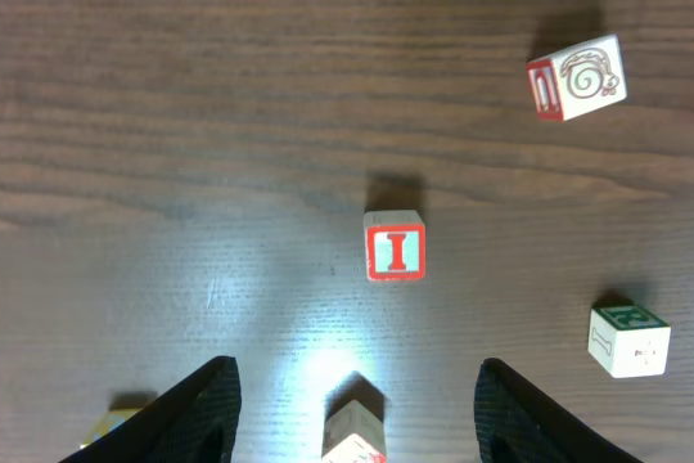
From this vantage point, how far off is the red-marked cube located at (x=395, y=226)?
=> About 21 cm.
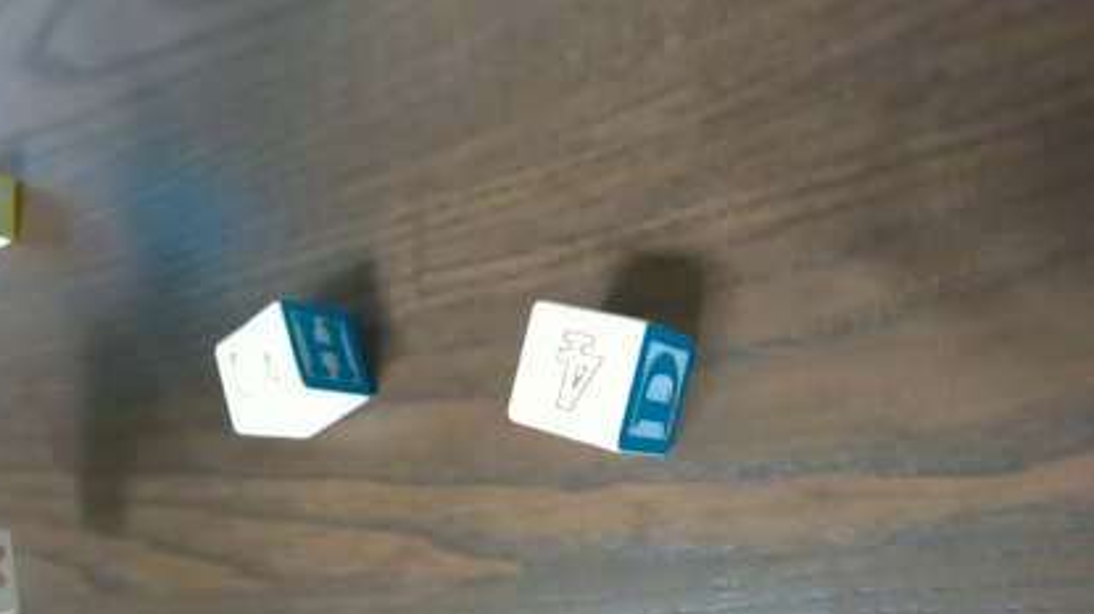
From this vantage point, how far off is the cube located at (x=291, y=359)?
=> About 24 cm.
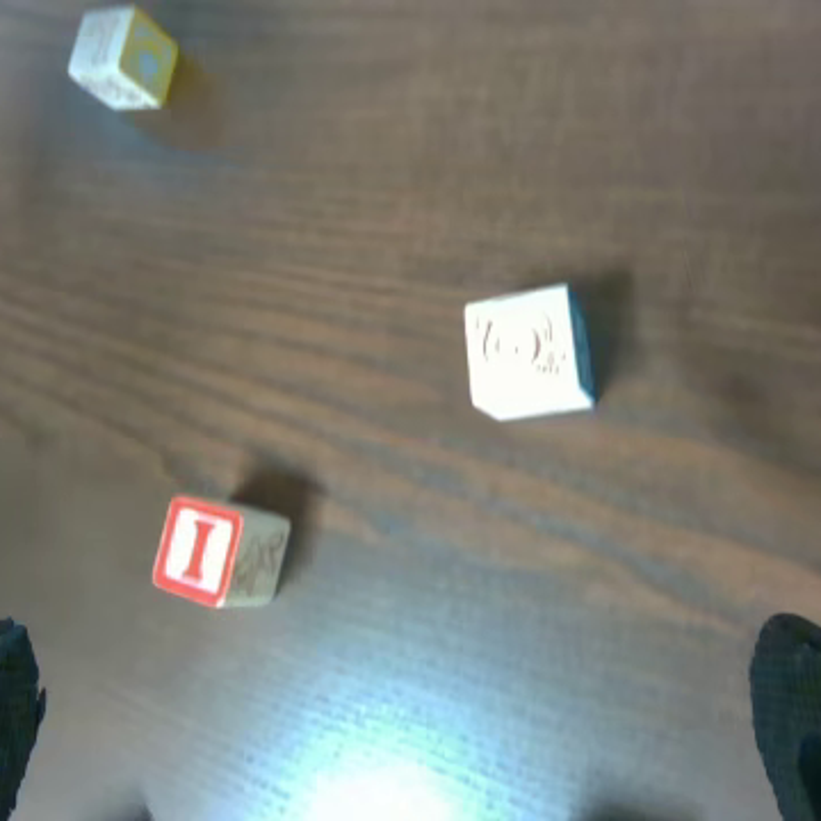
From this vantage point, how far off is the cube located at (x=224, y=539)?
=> About 24 cm.
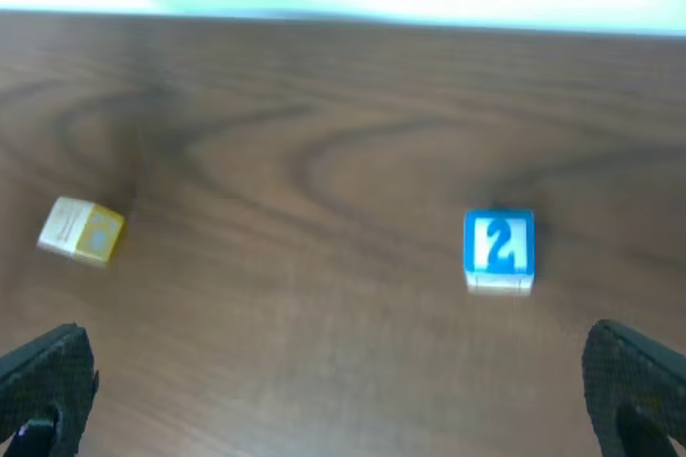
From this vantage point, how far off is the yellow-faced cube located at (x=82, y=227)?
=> About 30 cm.
